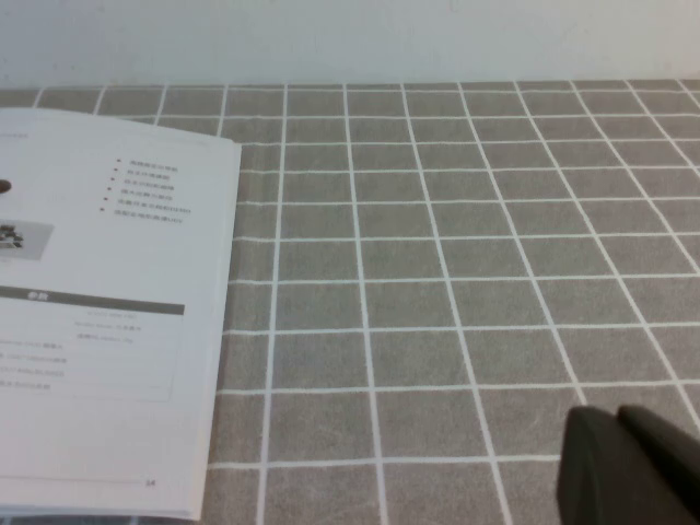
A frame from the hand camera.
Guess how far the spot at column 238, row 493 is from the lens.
27 cm.
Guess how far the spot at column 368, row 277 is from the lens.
38 cm.
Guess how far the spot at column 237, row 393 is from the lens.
31 cm.
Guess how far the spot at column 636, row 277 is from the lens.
39 cm.
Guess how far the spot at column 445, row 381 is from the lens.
32 cm.
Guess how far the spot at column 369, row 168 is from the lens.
47 cm.
